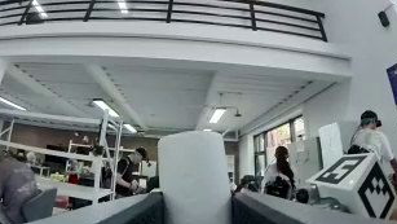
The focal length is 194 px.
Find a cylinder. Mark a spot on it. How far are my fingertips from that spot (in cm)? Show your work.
Where the fingertips would meet: pixel (211, 188), depth ≈ 11.0 cm
Cylinder: pixel (194, 182), depth ≈ 10.7 cm
Forward = object depth - fingertip depth = 10.7 - 11.0 = -0.3 cm
Right of the fingertips ≈ -1.0 cm
Down from the fingertips ≈ -0.6 cm
Straight-line distance = √(forward² + right² + down²) = √((-0.3)² + (-1.0)² + (-0.6)²) = 1.2 cm
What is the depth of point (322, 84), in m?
3.10
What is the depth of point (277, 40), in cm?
255.2
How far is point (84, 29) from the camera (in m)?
2.29
